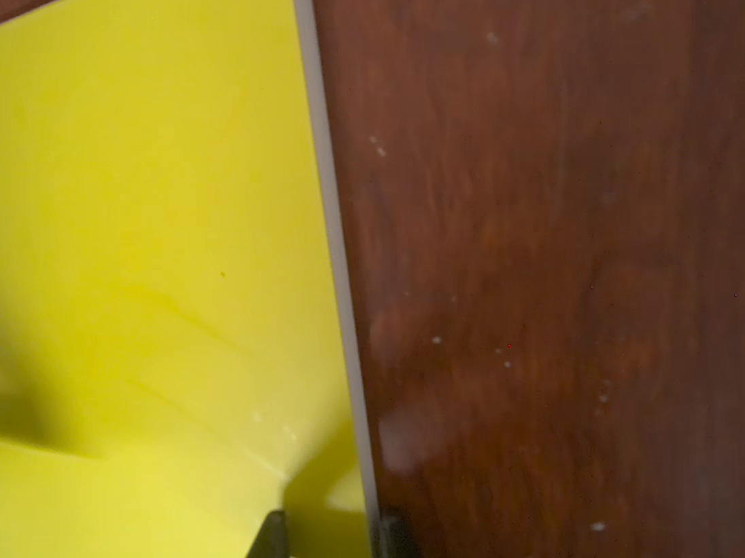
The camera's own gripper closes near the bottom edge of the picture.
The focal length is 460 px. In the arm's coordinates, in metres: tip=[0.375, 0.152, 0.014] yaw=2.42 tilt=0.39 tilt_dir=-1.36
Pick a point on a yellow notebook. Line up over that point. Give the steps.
Yellow notebook: pixel (84, 174)
Where the gripper would land: (345, 542)
Offset right in the image ≈ -0.057 m
Offset up in the image ≈ 0.069 m
Image right, in the arm's axes = (cos(yaw), sin(yaw)) = (cos(2.42), sin(2.42)) = (-0.751, 0.661)
Image up, in the arm's axes = (-sin(yaw), cos(yaw)) = (-0.661, -0.751)
Move = offset right · image right + offset up · image up = -0.057 · (-0.751, 0.661) + 0.069 · (-0.661, -0.751) = (-0.003, -0.089) m
Target = tip + move = (0.375, 0.152) + (-0.003, -0.089) = (0.372, 0.063) m
Distance to move = √((-0.003)² + (-0.089)²) = 0.089 m
Lined up before moving (within 0.02 m)? 0.089 ≥ 0.02, so no
